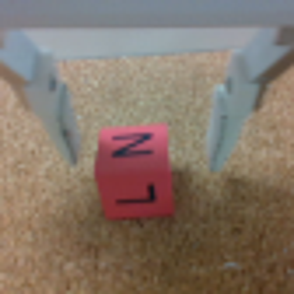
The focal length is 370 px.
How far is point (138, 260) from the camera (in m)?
0.168
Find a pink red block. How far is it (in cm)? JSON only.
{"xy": [134, 169], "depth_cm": 16.6}
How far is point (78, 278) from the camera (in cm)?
16.5
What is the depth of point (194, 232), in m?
0.177
